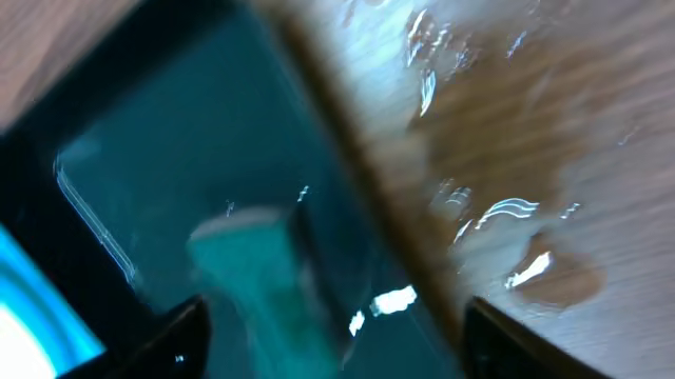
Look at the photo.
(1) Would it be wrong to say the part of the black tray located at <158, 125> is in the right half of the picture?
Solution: yes
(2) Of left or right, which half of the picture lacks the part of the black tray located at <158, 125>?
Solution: right
